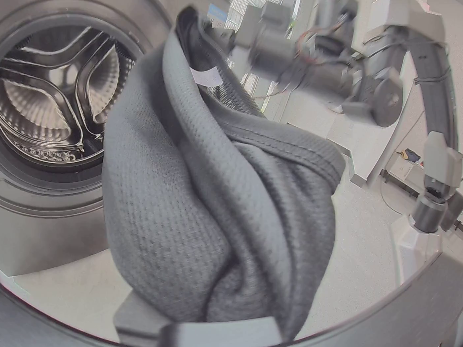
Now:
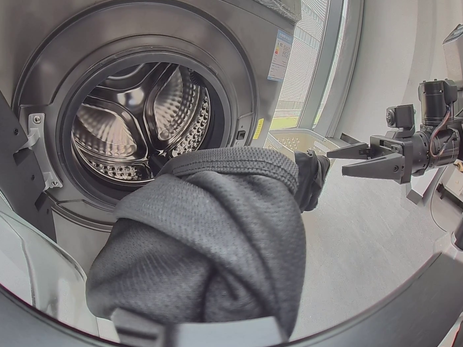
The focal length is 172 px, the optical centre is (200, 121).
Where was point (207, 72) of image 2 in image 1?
[128, 40]
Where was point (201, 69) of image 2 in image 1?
[121, 36]
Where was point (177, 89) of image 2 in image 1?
[115, 71]
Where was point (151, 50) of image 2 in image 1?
[68, 12]
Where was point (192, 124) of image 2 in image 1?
hidden
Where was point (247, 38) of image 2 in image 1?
[175, 8]
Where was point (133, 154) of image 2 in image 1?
[67, 138]
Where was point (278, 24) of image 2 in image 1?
out of view
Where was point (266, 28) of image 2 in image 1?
[196, 1]
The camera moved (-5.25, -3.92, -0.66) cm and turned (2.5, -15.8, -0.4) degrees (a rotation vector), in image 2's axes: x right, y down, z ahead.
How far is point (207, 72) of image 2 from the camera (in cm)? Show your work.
Same point in image 1: (128, 40)
Lens distortion: too large to triangulate
Depth by eye ≈ 28.2 cm
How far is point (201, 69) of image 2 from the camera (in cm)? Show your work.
Same point in image 1: (121, 36)
Lens distortion: too large to triangulate
Depth by eye ≈ 27.3 cm
